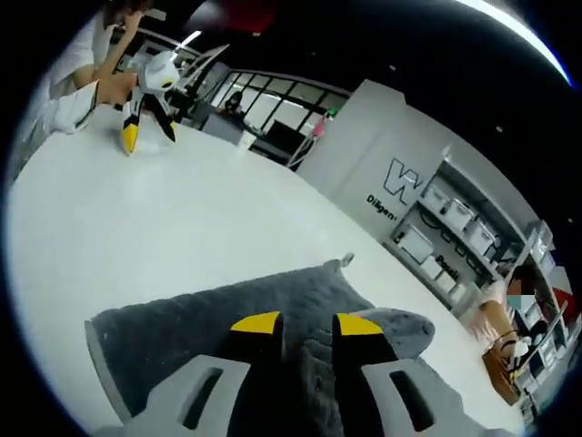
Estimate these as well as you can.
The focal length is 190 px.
<question>How far is the towel @ [181, 332] from the point at [166, 365]? Roughly is fine.</question>
<answer>0.03 metres</answer>
<question>Which has the larger distance to the camera, the point at [206, 123] or the towel @ [181, 332]?</question>
<answer>the point at [206, 123]</answer>
<question>Less than 1 metre from the camera: is that where the point at [190, 133] is? Answer yes or no.</question>
<answer>yes</answer>
<question>Tell me the distance between the camera and the point at [198, 141]. Roughly is fine.</question>
<answer>0.52 metres</answer>
